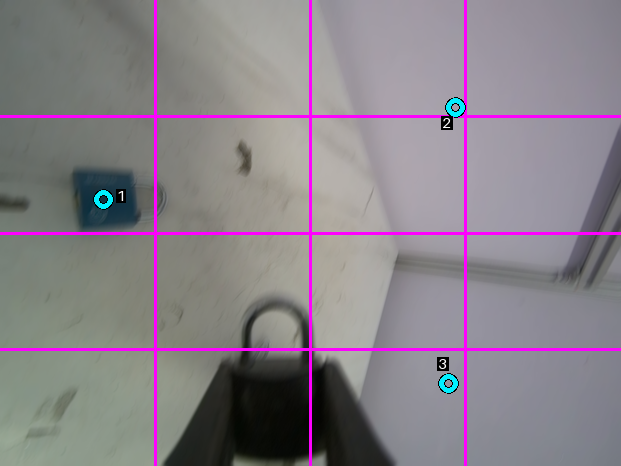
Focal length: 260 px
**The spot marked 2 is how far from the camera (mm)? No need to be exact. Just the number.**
472

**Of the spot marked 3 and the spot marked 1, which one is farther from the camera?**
spot marked 3

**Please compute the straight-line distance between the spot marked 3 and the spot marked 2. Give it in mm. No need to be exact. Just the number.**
557

